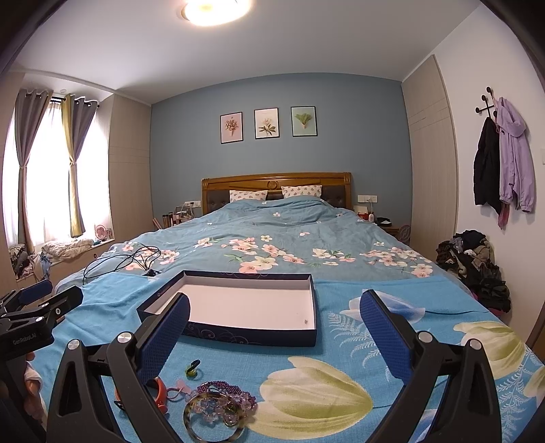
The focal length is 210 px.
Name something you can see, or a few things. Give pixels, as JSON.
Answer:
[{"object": "mottled bangle", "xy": [213, 421]}]

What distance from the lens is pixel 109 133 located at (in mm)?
1734

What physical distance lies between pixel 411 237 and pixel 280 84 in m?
2.591

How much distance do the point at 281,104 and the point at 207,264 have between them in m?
2.312

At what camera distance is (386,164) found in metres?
2.201

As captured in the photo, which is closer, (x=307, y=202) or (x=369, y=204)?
(x=307, y=202)

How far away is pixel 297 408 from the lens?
0.163m

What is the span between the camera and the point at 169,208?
2.732m

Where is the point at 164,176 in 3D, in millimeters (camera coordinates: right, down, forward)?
(-1571, -862, 2635)

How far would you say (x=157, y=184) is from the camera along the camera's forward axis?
267.9cm

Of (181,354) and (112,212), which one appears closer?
(181,354)

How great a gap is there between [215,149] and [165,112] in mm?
1121

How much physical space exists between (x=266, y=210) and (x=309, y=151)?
3.117 feet

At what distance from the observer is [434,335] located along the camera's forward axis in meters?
0.224

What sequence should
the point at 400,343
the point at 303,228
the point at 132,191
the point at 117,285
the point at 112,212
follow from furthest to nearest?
the point at 132,191, the point at 112,212, the point at 303,228, the point at 117,285, the point at 400,343

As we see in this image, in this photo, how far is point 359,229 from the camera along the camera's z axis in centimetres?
131.4

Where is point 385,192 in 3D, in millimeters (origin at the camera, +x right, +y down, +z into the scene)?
(1378, -542, 2287)

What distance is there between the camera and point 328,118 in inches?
85.85
